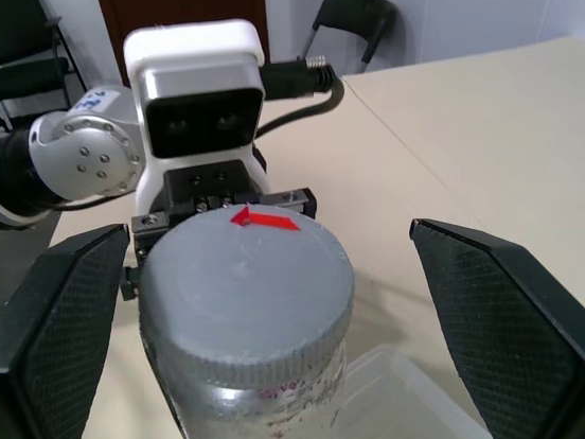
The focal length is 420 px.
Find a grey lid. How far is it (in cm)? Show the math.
Location: (247, 304)
Edges: (140, 296), (352, 296)
Apparent size = 352 - 140 = 212 px
Physical size: about 4.5 cm
Depth = focal length * physical size / apparent size = 420 * 4.5 / 212 = 8.9 cm
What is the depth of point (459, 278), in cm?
8.3
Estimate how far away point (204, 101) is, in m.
0.142
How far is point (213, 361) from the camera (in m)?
0.074
